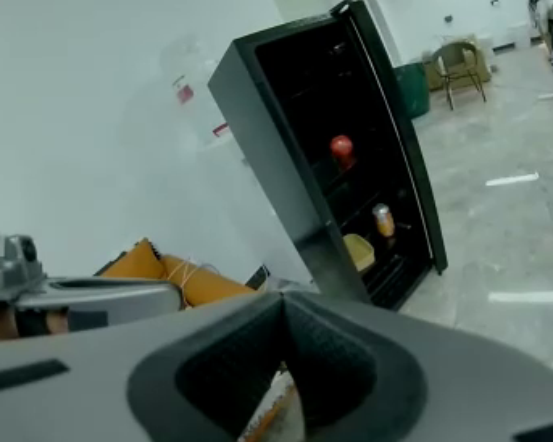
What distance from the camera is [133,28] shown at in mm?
822

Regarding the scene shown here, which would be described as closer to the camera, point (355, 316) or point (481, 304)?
point (355, 316)

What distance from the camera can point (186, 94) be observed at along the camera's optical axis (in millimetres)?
889

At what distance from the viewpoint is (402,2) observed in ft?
11.265

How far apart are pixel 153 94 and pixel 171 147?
0.265 meters

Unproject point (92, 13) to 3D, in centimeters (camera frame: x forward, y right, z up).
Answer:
(68.8, -84.9, 88.4)

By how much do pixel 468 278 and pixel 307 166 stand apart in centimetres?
81.1

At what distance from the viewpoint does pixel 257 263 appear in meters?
1.416

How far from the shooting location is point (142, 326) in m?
0.070

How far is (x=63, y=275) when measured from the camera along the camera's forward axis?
0.775 meters

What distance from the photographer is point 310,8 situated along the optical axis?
2.148m

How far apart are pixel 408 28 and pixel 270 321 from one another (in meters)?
6.091

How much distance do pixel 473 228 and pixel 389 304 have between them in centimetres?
57.1

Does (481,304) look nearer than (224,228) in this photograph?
Yes

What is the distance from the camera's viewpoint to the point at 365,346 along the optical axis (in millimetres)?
70

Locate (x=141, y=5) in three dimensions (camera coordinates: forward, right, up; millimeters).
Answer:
(821, -694, 1033)

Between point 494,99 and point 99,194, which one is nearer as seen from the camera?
point 99,194

